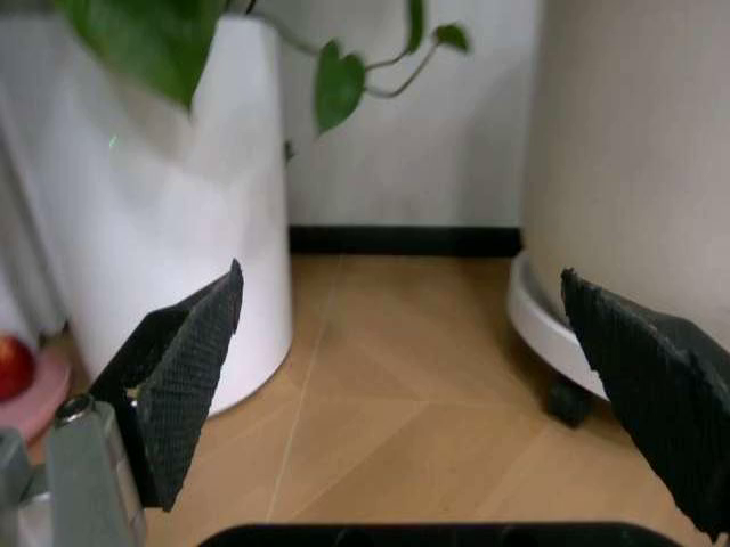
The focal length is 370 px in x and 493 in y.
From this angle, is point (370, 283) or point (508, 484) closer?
point (508, 484)

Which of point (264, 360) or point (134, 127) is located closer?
point (134, 127)

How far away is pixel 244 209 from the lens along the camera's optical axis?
520mm

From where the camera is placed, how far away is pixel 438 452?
523 mm

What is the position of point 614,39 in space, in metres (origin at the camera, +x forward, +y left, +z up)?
(0.415, -0.285, 0.202)

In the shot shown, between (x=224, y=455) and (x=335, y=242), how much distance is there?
557 mm

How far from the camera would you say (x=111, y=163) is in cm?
42.2

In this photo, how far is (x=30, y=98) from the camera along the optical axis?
40.3cm

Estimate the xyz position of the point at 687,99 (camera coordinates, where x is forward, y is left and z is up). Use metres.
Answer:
(0.379, -0.336, 0.137)

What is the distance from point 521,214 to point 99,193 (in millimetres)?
624

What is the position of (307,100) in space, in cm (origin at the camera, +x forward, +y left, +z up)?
(89.9, 13.2, 32.0)

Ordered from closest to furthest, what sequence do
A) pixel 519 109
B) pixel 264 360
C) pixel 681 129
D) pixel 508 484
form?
pixel 681 129, pixel 508 484, pixel 264 360, pixel 519 109

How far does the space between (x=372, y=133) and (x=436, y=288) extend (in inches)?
13.02

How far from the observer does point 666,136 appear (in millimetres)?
397

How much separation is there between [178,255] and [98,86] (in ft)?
0.538

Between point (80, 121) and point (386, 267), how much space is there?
2.151 ft

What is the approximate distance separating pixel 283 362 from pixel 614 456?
0.524 m

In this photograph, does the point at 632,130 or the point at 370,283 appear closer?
the point at 632,130

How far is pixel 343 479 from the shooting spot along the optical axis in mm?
498

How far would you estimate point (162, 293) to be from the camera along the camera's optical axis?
0.486 meters

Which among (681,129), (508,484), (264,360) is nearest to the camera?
(681,129)

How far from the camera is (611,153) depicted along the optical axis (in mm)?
441

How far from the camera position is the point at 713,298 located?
41.9cm
